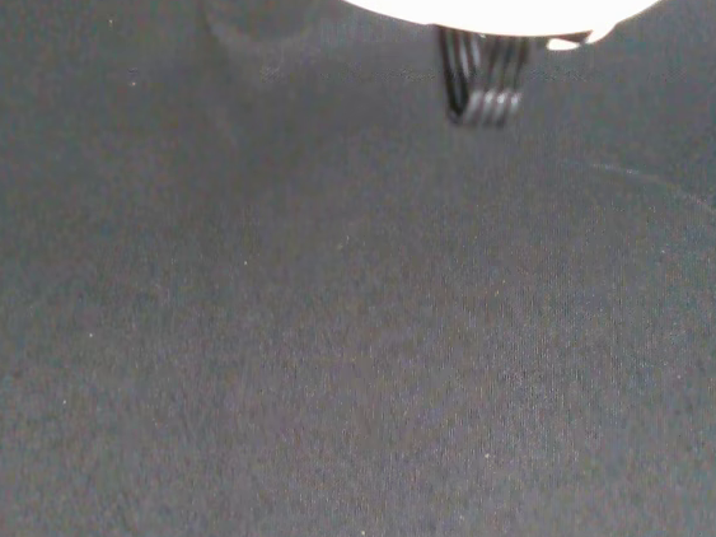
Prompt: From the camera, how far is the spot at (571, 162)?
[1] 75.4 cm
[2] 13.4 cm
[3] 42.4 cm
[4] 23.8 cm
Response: [4] 23.8 cm

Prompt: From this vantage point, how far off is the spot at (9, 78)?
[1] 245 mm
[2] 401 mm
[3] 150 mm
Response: [1] 245 mm

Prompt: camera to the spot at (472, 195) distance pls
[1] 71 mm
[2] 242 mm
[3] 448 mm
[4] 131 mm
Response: [2] 242 mm

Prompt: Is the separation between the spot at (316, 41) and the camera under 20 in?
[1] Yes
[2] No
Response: [1] Yes

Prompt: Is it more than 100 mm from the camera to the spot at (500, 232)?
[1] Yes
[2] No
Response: [1] Yes

